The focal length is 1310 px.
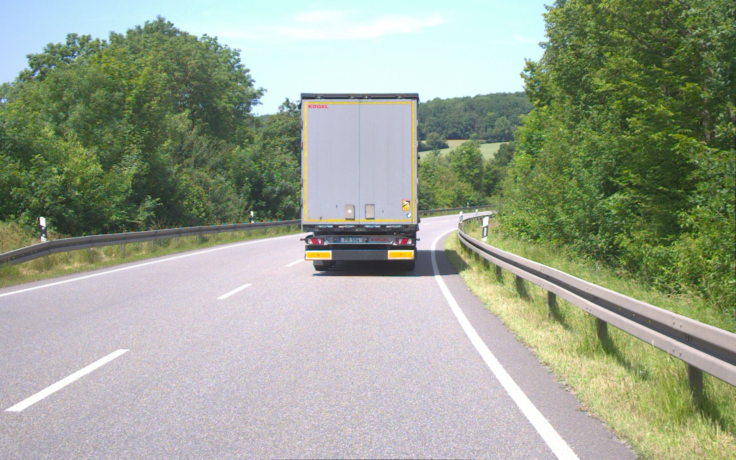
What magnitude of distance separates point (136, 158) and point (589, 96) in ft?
67.2

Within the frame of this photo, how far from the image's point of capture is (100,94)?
51.4 m

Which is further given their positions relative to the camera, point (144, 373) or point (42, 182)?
point (42, 182)

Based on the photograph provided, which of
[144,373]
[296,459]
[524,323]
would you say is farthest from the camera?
[524,323]

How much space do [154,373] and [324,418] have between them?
9.40 feet

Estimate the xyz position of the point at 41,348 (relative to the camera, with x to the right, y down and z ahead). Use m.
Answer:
(-3.46, 1.30, 14.02)

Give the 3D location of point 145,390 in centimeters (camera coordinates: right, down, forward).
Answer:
(-181, 135, 1078)

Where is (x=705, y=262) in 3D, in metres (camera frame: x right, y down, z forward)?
(5.69, 0.62, 21.99)

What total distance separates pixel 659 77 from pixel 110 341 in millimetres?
17436

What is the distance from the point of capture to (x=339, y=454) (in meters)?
8.16

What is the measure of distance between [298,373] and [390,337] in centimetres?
341

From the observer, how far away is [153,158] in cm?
5656

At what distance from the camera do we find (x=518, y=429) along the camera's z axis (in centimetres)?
900

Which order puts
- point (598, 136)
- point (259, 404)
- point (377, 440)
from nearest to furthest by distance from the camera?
point (377, 440)
point (259, 404)
point (598, 136)

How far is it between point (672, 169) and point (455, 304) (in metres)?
7.63

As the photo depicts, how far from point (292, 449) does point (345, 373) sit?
3760mm

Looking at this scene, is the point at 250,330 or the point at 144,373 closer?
the point at 144,373

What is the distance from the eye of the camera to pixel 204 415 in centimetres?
968

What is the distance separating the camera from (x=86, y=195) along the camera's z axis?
43.4 metres

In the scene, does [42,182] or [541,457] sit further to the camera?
[42,182]

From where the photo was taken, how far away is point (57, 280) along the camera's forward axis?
1025 inches

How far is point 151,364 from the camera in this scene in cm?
1264

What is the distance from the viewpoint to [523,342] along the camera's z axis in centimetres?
1487
